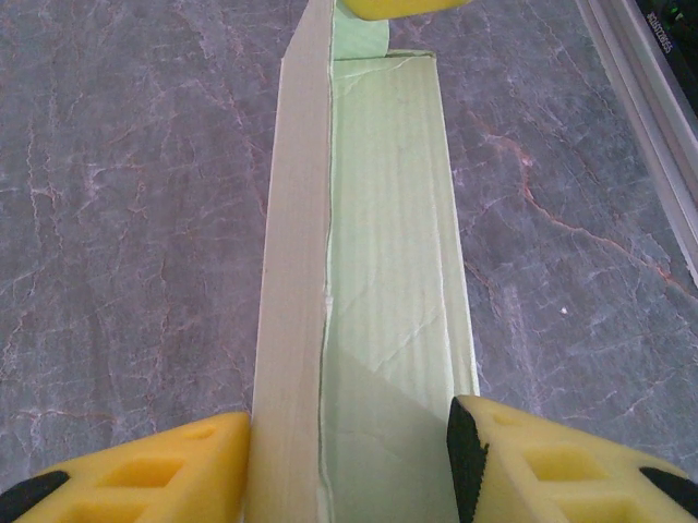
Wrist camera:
Tell me whether point 504,85 is closer to the camera than point 353,134.
=> No
i need the depth for point 505,306
(Unit: centimetres)
=> 21.8
Next: depth of point 165,376 minus depth of the box located at 394,272. (Unit: centimetres)
=> 8.4
Point 194,472 vs point 354,418, which is nearer the lens?
=> point 194,472
